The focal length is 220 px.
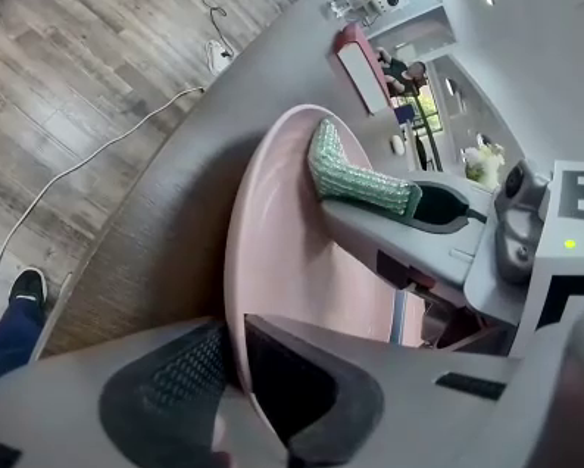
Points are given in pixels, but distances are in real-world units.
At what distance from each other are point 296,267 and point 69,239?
30.91 inches

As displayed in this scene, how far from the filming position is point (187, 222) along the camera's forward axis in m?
0.10

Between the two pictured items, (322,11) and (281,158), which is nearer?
(281,158)

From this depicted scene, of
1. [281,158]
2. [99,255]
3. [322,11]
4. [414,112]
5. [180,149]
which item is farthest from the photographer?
[414,112]

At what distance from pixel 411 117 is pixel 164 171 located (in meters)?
3.87

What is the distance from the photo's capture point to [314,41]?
287 millimetres

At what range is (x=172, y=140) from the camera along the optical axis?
9.1 centimetres

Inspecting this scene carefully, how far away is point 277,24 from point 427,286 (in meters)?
0.30

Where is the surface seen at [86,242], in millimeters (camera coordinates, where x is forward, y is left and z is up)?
(541, 668, -45)

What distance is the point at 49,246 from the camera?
0.44 m

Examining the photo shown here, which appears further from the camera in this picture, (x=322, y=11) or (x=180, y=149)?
(x=322, y=11)

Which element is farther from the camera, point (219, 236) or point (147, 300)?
point (219, 236)

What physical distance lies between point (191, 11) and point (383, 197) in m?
1.69

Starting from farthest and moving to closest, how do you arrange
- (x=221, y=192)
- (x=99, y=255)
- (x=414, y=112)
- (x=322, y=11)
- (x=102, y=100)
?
(x=414, y=112)
(x=102, y=100)
(x=322, y=11)
(x=221, y=192)
(x=99, y=255)

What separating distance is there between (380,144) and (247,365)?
52.7cm

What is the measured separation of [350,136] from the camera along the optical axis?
0.22 metres

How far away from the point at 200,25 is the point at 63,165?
3.971ft

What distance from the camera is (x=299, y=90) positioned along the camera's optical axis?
21.0 cm

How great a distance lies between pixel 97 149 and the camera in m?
0.56

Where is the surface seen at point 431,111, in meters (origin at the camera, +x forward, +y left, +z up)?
(4.625, -3.448, 2.758)

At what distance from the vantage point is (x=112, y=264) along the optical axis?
0.07 m

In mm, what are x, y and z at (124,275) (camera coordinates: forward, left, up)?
(70, 63, -18)

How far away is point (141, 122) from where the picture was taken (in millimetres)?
700
